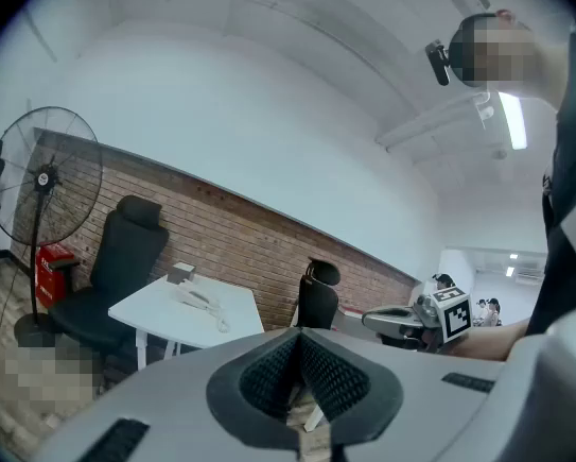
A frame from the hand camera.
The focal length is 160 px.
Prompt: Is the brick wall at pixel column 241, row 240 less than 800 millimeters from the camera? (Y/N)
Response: N

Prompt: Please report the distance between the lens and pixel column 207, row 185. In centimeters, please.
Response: approx. 119.9 centimeters

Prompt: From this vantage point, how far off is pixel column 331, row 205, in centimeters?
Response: approx. 142.7 centimeters

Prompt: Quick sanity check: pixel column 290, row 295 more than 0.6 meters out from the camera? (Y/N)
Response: Y

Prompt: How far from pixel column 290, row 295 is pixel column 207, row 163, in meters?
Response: approx. 1.298 meters

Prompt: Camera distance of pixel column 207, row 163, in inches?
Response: approx. 42.6 inches

